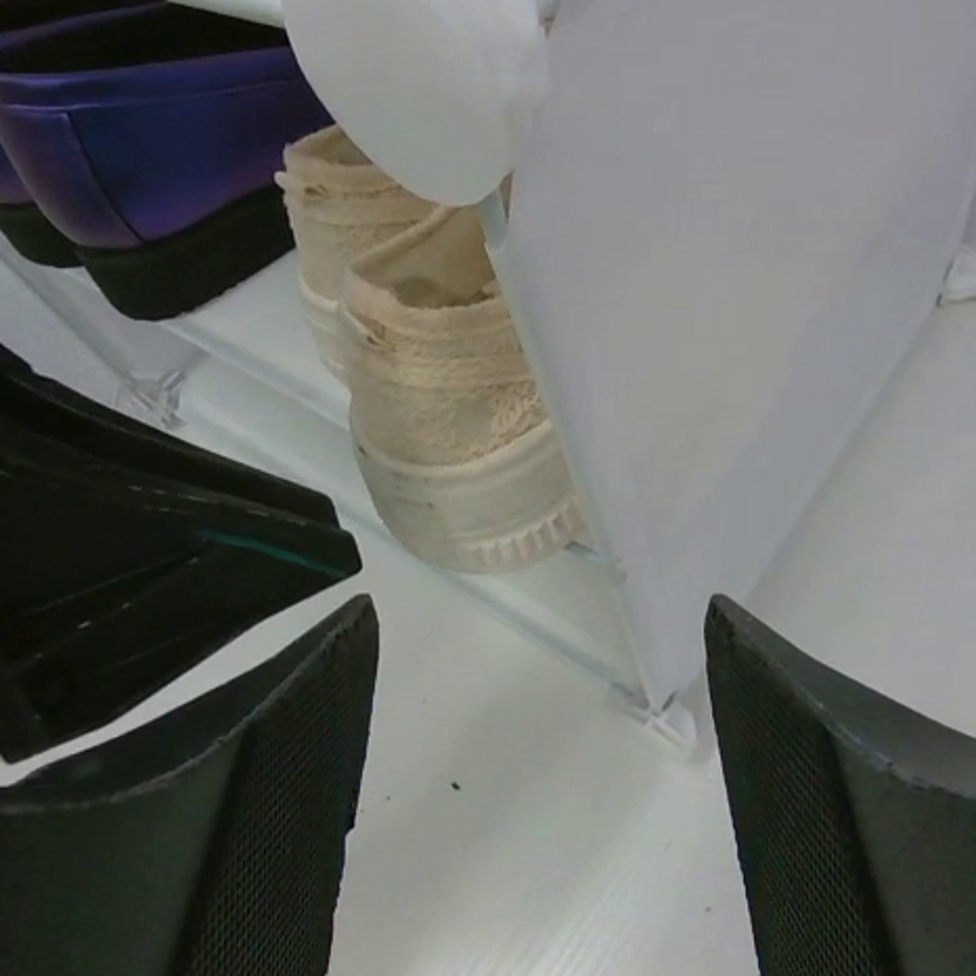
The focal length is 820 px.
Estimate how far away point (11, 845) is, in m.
0.05
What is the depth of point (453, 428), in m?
0.22
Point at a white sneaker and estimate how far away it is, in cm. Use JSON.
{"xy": [461, 461], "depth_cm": 22.2}
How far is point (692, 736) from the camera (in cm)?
36.3
